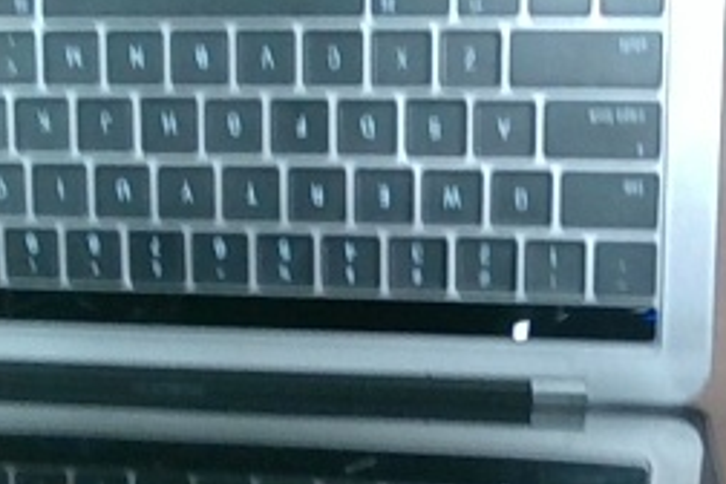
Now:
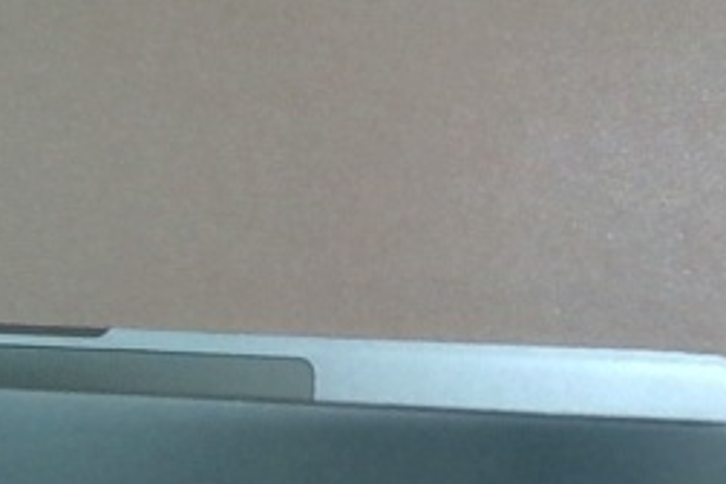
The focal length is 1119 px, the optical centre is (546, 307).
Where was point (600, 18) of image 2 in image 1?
out of view
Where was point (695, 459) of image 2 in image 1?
out of view
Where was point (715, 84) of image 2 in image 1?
out of view
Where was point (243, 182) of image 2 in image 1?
out of view
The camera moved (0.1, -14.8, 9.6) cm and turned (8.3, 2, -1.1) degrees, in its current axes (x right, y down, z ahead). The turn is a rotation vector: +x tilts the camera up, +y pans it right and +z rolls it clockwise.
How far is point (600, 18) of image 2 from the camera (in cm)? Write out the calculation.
In image 1: out of view, so can't triangulate
Depth by eye: about 21.5 cm
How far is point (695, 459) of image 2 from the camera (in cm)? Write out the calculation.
In image 1: out of view, so can't triangulate
Depth by eye: about 16.9 cm
